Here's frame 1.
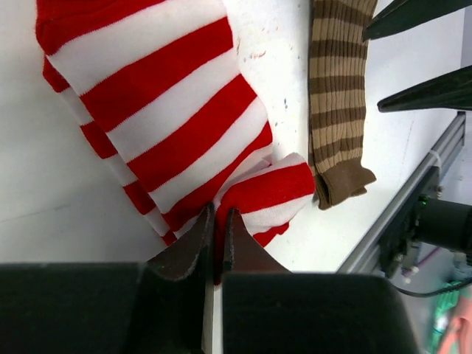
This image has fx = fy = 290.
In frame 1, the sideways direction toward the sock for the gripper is left.
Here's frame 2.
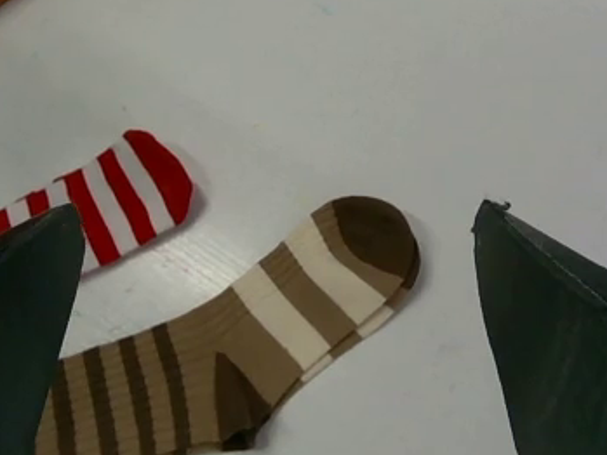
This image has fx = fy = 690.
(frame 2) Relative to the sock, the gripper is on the right.
